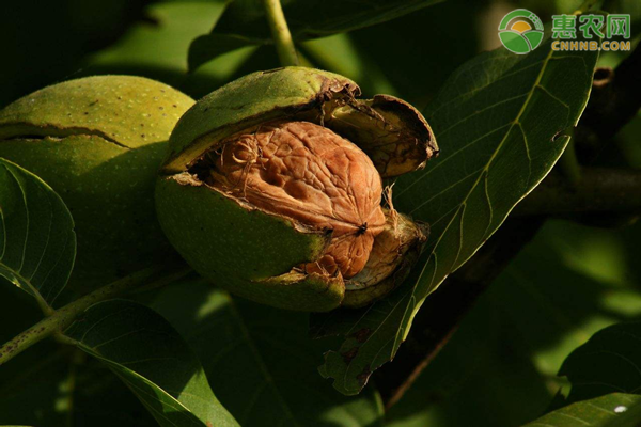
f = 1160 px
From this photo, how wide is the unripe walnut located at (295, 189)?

Approx. 5.1 cm

